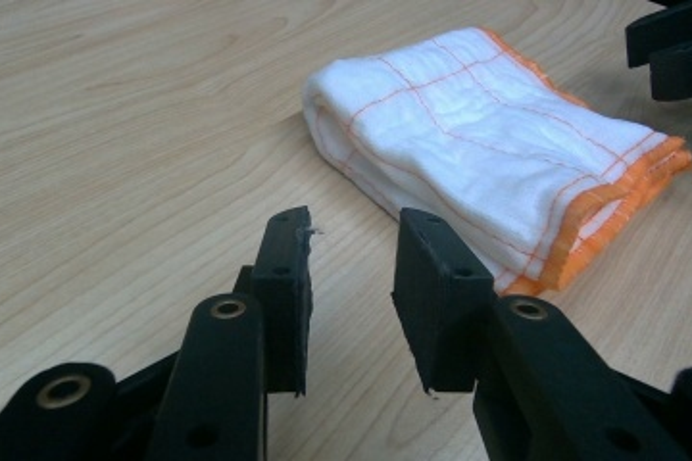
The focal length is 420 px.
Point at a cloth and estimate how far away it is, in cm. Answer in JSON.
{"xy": [443, 121], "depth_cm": 18.6}
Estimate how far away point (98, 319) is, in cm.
14.3
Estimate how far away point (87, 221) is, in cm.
16.8
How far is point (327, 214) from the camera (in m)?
0.178
